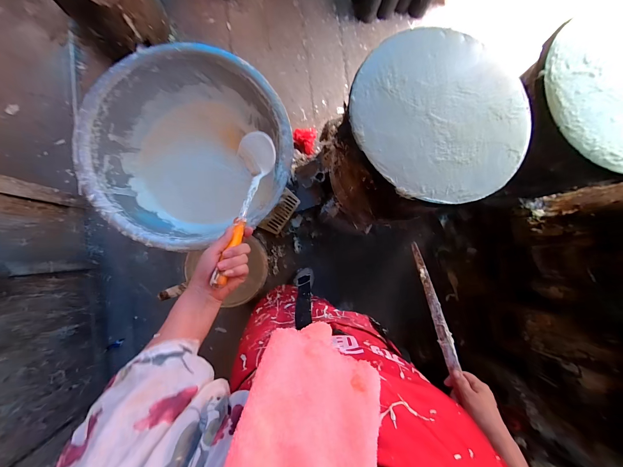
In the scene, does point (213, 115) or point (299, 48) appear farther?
point (299, 48)

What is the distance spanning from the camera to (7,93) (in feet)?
4.566

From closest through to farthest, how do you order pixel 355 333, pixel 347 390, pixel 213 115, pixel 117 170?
1. pixel 347 390
2. pixel 355 333
3. pixel 117 170
4. pixel 213 115

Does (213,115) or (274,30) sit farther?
(274,30)

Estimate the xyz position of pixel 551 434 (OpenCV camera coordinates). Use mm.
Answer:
(848, 709, 949)

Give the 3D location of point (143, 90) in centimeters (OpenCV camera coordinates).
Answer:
(-44.4, -37.9, 71.3)

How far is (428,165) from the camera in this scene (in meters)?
0.527

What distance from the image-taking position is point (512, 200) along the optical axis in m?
0.815

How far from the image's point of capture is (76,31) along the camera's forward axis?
4.479 feet

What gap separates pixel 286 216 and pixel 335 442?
68.4 cm

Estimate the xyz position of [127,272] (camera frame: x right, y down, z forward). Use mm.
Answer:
(-898, 191, 1314)

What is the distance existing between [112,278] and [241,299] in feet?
2.695

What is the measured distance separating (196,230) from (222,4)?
1415mm

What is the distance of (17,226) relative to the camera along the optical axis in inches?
39.20

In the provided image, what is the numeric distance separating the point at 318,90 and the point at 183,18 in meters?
0.832

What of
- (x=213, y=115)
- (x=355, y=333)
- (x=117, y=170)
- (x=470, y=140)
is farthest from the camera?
(x=213, y=115)

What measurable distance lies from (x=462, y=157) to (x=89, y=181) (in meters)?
0.831

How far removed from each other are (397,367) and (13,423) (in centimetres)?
127.6

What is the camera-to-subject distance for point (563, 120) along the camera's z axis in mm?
557

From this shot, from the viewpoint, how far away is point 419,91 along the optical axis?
53.6 centimetres

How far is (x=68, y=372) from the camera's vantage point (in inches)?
41.75

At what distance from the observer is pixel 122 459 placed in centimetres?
21.1

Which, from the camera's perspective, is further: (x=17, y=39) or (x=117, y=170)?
(x=17, y=39)
